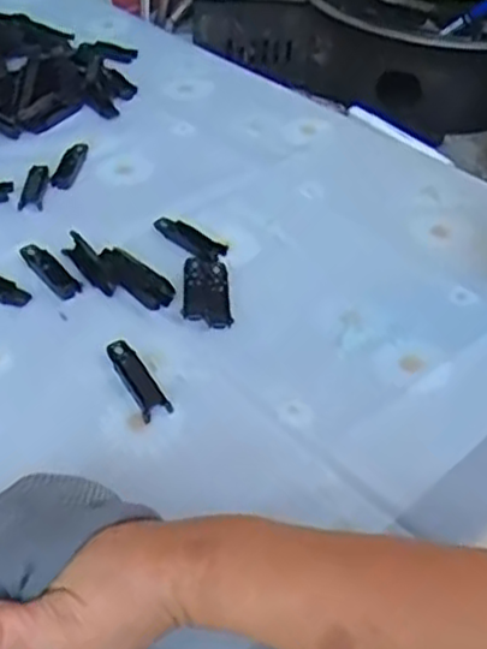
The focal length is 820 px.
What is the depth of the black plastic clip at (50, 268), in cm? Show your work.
Edge pixels: (24, 246), (74, 296)
Real size: about 5.0 cm
Size in the image = sqrt((74 - 24)^2 + (296 - 246)^2) = 71 px
Depth = focal length * real size / size in the image = 820 * 5.0 / 71 = 57.7 cm
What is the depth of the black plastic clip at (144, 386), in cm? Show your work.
Edge pixels: (109, 343), (151, 419)
Real size: about 5.4 cm
Size in the image = sqrt((151 - 109)^2 + (419 - 343)^2) = 87 px
Depth = focal length * real size / size in the image = 820 * 5.4 / 87 = 50.9 cm
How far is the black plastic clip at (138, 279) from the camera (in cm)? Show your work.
Edge pixels: (100, 252), (170, 303)
Real size: about 6.0 cm
Size in the image = sqrt((170 - 100)^2 + (303 - 252)^2) = 87 px
Depth = focal length * real size / size in the image = 820 * 6.0 / 87 = 56.6 cm
